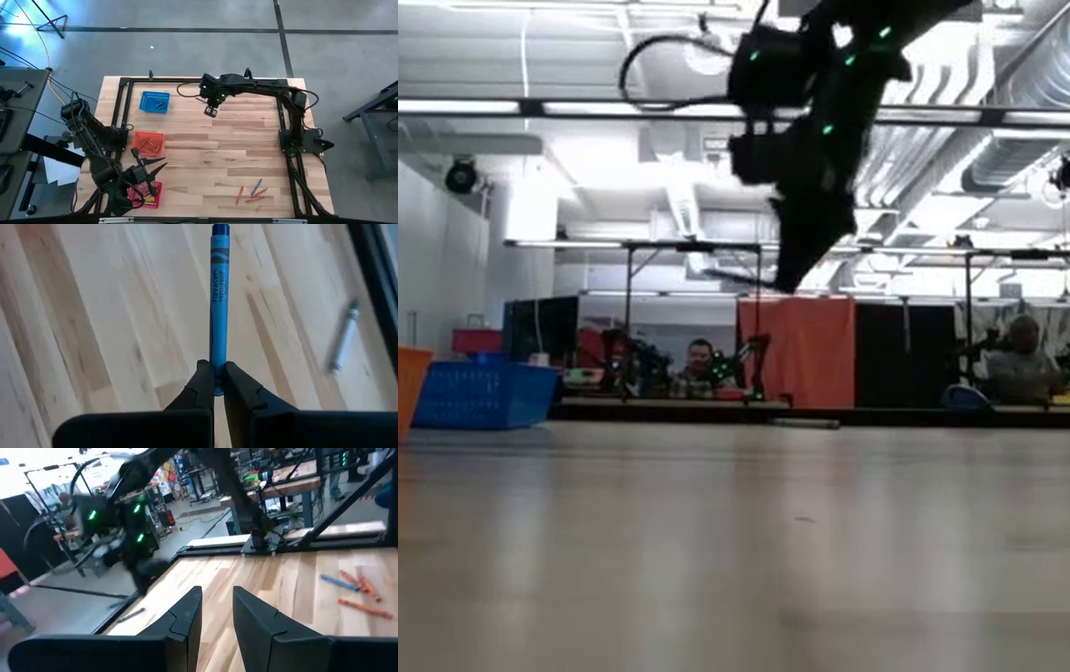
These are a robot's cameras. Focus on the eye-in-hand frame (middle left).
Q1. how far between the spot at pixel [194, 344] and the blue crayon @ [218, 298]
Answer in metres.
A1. Close to 0.142 m.

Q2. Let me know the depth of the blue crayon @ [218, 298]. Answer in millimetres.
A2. Roughly 93 mm.

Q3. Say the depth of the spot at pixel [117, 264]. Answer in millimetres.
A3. It's roughly 228 mm from the lens.

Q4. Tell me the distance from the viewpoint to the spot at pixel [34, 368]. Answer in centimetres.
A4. Looks like 22.6 cm.

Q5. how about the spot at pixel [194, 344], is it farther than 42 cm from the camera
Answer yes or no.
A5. no

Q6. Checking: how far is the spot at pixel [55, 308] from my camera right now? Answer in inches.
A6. Roughly 8.9 in.

